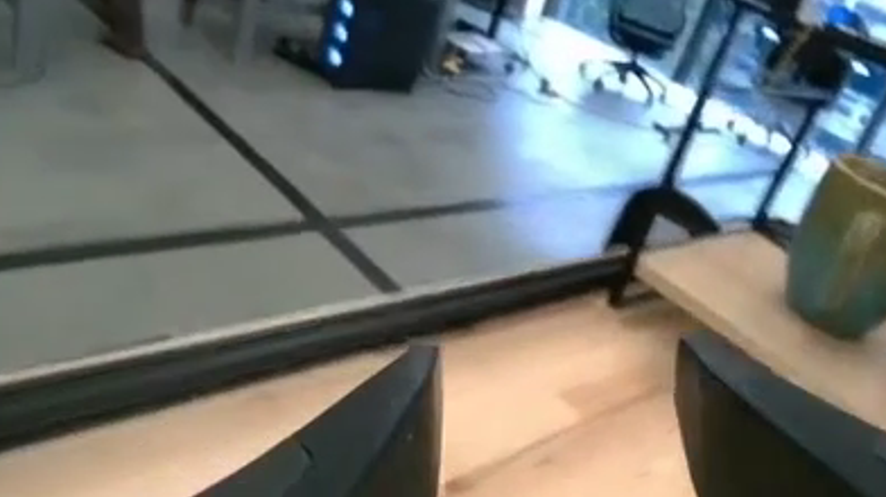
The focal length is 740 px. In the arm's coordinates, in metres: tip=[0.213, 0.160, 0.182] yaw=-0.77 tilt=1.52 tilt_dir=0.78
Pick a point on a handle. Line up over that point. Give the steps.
Handle: at (855, 249)
Going straight down, the gripper lands: below the image
Error right in the image ~ 0.254 m
Error up in the image ~ 0.341 m
Image right, in the arm's axes = (cos(yaw), sin(yaw)) = (cos(-0.77), sin(-0.77)) = (0.718, -0.696)
Image up, in the arm's axes = (-sin(yaw), cos(yaw)) = (0.696, 0.718)
Move = error right * image right + error up * image up = 0.254 * (0.718, -0.696) + 0.341 * (0.696, 0.718) = (0.420, 0.068) m
Target = tip + move = (0.213, 0.160) + (0.420, 0.068) = (0.633, 0.228) m
Distance to move = sqrt(0.420**2 + 0.068**2) = 0.425 m
Already lined up (within 0.02 m)? 0.425 >= 0.02, so no
